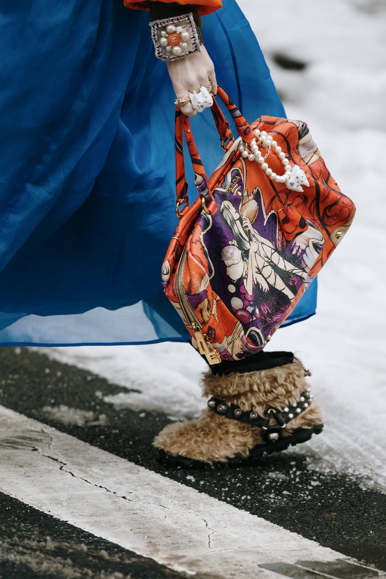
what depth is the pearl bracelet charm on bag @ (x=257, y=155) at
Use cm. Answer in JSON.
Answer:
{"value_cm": 152.7}
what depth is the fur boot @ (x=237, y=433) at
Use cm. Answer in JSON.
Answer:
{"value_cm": 165.8}
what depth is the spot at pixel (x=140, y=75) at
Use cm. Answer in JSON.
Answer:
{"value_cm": 156.8}
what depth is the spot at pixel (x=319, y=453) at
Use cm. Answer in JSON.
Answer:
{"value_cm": 174.3}
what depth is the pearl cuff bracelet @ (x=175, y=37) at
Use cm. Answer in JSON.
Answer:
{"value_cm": 143.5}
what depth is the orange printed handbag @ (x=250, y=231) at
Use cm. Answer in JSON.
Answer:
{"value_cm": 153.7}
